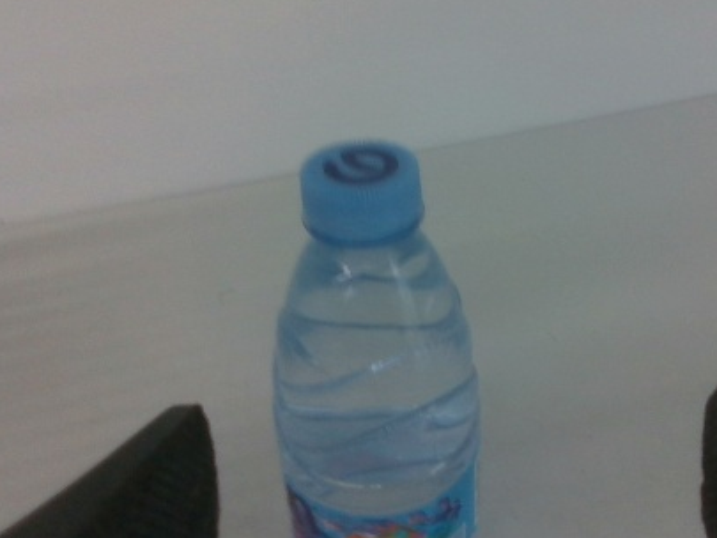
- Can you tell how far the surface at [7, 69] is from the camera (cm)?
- 48.0 cm
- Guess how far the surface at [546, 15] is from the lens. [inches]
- 21.0 in
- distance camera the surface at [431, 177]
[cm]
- 52.5 cm
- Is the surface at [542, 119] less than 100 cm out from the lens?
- Yes
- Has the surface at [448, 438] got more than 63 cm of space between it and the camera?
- No
